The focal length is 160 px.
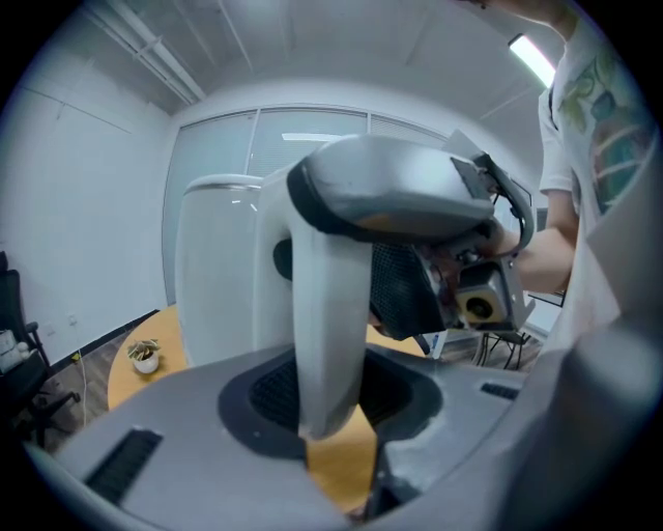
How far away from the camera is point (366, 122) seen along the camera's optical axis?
1185 millimetres

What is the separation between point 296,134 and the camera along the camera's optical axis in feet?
3.866

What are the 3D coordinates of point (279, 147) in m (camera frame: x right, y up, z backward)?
(-0.464, 1.065, -1.188)

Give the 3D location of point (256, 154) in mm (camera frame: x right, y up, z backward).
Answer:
(-680, 1021, -1182)

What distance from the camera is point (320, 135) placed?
119.1cm

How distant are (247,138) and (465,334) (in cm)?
335.6

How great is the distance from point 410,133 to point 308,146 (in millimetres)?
1062

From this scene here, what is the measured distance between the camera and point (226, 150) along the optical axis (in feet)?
3.802

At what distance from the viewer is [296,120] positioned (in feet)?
3.799

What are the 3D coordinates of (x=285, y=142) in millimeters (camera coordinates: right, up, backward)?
(-409, 1118, -1184)

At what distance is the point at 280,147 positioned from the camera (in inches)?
46.79

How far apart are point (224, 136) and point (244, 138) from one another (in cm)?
26.7

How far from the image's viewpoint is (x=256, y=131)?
1.147 metres

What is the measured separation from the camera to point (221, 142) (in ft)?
3.741

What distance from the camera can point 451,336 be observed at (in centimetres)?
153.6
